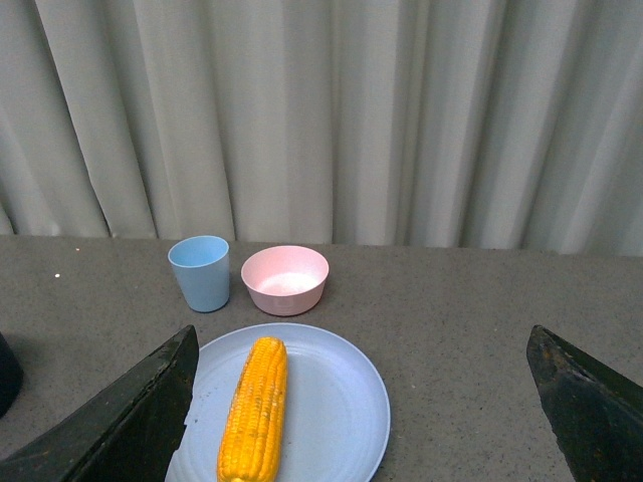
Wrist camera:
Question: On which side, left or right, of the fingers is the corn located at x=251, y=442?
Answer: left

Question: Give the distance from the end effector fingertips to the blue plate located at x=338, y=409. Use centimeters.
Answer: 32.7

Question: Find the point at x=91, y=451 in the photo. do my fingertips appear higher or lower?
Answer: higher

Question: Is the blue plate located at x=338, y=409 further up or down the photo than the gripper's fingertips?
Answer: down

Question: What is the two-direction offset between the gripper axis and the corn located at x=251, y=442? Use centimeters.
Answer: 6.5 left and 22.7 down

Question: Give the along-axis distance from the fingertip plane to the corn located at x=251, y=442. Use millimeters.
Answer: 122

